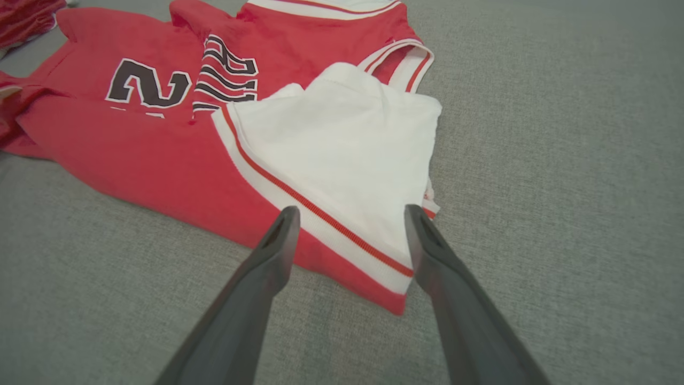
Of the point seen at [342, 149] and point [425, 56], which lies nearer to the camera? Looks like the point seen at [342, 149].
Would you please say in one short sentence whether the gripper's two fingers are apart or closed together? The gripper's two fingers are apart.
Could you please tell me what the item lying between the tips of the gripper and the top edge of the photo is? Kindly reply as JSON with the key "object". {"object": "sports jersey"}
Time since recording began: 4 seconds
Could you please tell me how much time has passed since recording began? 4 seconds
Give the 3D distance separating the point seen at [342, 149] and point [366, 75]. Roughly 5.6 centimeters.
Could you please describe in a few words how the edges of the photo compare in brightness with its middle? Darker towards the corners.
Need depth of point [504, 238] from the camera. I'd say 14.2 centimeters.
